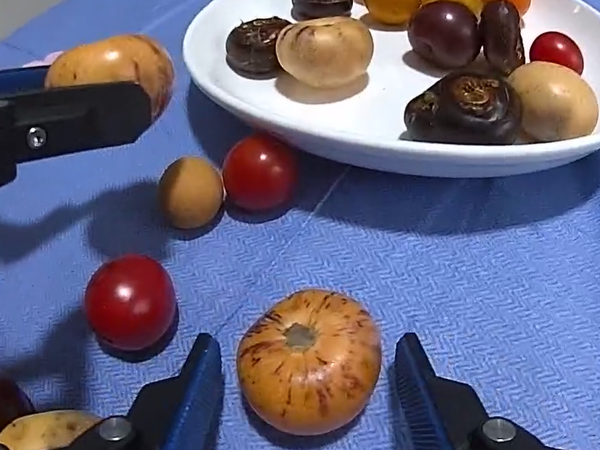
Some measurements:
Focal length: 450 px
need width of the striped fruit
4.0 centimeters

